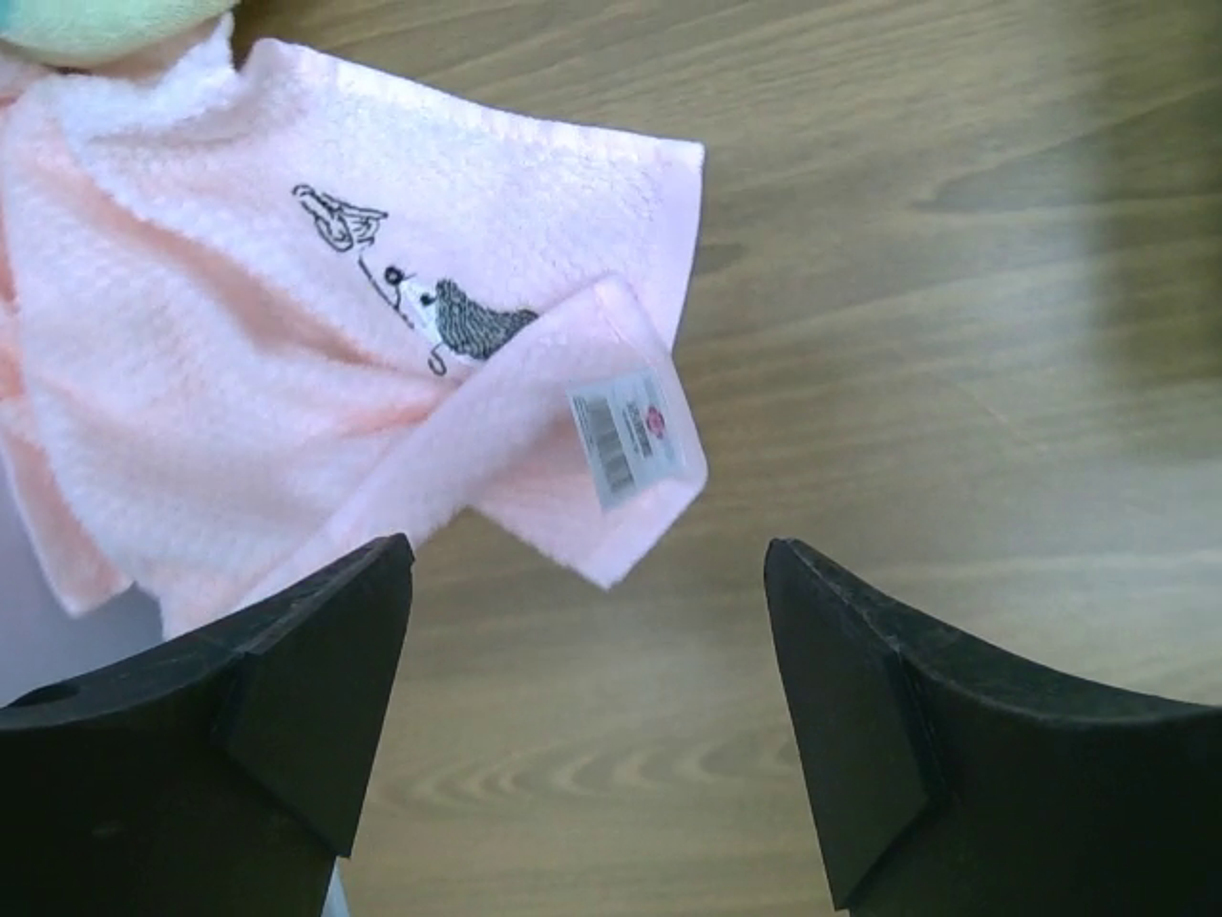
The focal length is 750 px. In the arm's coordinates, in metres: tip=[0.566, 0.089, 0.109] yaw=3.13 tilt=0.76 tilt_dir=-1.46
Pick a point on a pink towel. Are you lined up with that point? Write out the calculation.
Pink towel: at (316, 291)
Where the gripper would land, going straight down: (608, 517)
Offset right in the picture ≈ -0.093 m
Offset up in the picture ≈ 0.060 m
Picture right, in the arm's axes = (cos(yaw), sin(yaw)) = (cos(3.13), sin(3.13)) = (-1.000, 0.012)
Picture up, in the arm's axes = (-sin(yaw), cos(yaw)) = (-0.012, -1.000)
Move = offset right × picture right + offset up × picture up = -0.093 × (-1.000, 0.012) + 0.060 × (-0.012, -1.000) = (0.092, -0.061) m
New position = tip + move = (0.566, 0.089) + (0.092, -0.061) = (0.658, 0.028) m
Length of the move = √(0.092² + (-0.061)²) = 0.110 m
Lined up (within 0.02 m)? 0.110 ≥ 0.02, so no
